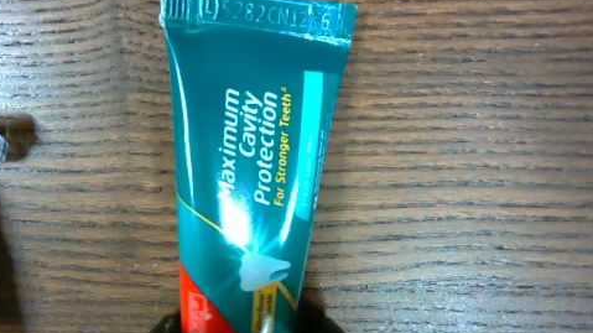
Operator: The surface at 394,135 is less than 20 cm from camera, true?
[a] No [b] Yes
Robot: b
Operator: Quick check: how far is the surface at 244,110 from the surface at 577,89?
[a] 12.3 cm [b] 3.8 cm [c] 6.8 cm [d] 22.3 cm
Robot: c
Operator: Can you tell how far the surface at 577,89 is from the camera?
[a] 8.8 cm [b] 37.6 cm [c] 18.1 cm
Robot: a
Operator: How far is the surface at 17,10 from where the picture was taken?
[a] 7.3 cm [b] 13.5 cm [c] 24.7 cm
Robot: a
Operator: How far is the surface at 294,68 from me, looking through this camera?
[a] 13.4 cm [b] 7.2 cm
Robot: b
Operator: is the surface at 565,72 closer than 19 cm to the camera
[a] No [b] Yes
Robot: b
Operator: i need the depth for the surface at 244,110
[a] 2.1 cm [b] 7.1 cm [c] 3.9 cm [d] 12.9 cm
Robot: b
